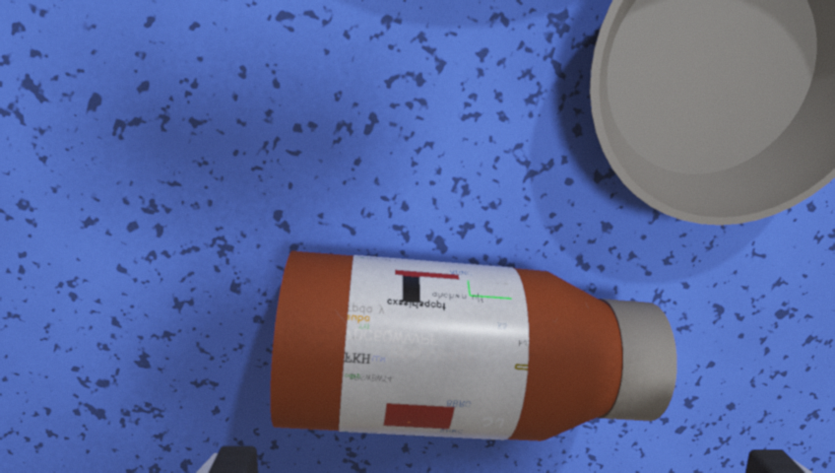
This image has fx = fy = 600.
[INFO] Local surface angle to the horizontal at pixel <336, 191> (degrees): 0
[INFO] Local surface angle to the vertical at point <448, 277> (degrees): 12
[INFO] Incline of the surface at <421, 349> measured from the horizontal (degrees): 27
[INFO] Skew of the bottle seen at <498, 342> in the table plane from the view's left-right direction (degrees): 6
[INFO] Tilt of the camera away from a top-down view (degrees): 19
